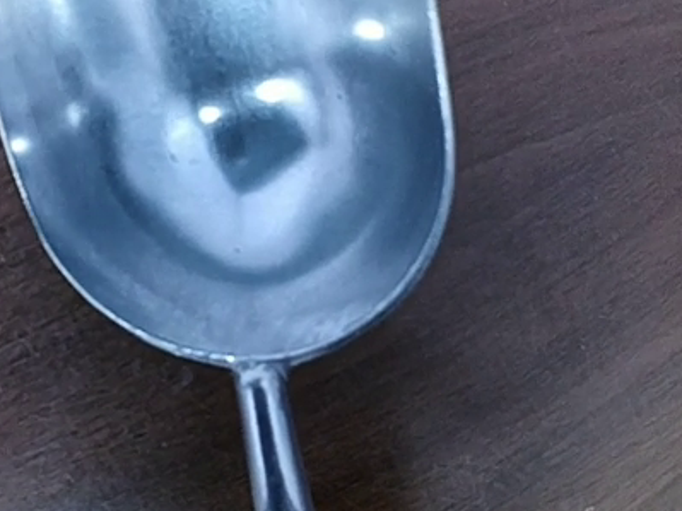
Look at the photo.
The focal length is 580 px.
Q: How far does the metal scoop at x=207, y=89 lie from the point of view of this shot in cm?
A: 9.4
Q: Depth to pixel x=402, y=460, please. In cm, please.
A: 10.7
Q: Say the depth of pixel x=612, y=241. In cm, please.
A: 11.3
